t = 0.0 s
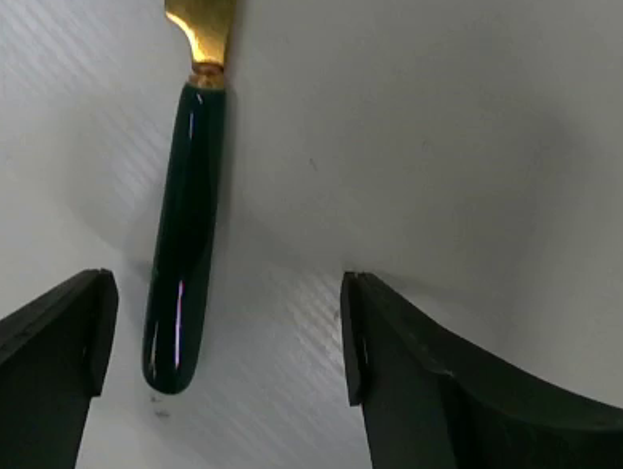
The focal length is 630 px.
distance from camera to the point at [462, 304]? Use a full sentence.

As far as I can tell, the point at [462, 304] is 0.154m from the camera.

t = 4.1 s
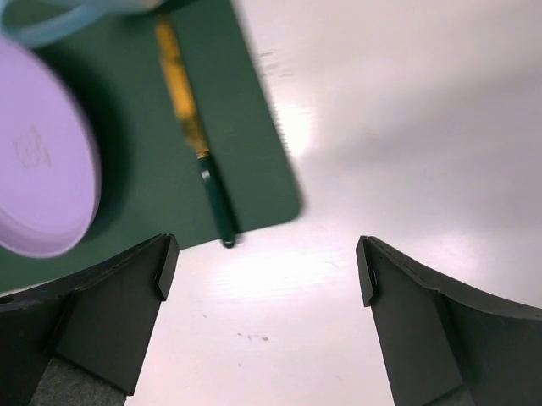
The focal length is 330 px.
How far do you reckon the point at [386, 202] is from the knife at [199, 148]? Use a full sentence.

The straight-line distance between the point at [386, 202] and the knife at [199, 148] is 0.157m.

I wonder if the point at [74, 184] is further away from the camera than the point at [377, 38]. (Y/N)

Y

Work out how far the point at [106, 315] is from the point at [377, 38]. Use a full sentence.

A straight line from the point at [106, 315] to the point at [377, 38] would be 0.227m long.

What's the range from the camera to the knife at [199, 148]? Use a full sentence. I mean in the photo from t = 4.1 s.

The z-distance from the camera to the knife at [199, 148] is 0.276m.

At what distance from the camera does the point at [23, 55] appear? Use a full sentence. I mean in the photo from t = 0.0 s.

As far as I can tell, the point at [23, 55] is 0.138m from the camera.

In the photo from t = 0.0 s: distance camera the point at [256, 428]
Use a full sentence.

Relative to the camera, the point at [256, 428] sits at a depth of 0.175m.

